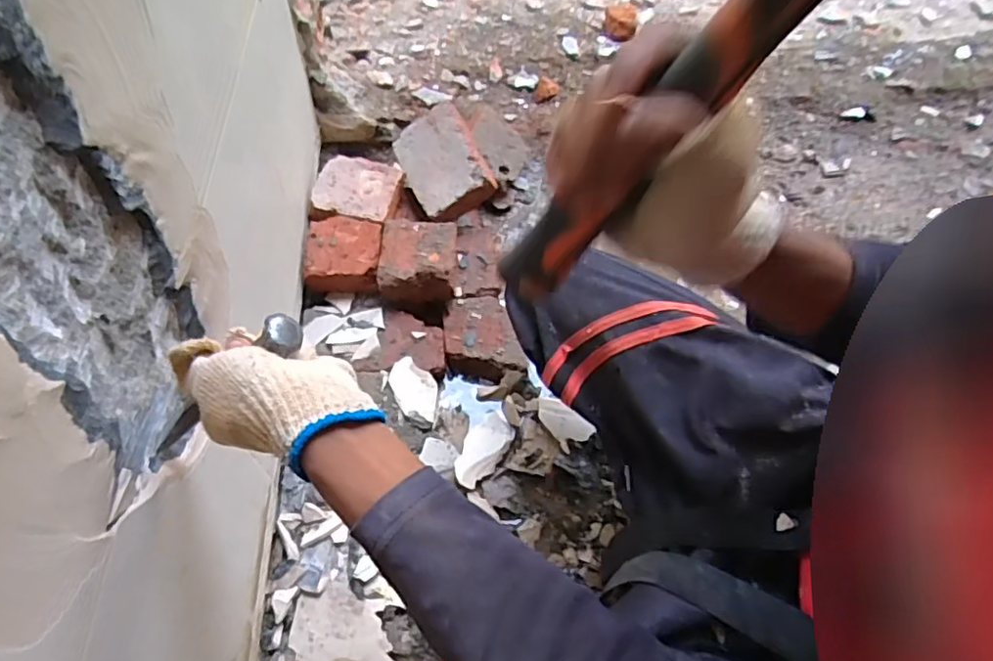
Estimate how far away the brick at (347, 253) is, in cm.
85.3
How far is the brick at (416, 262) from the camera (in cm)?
84.5
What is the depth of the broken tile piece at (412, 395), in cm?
77.8
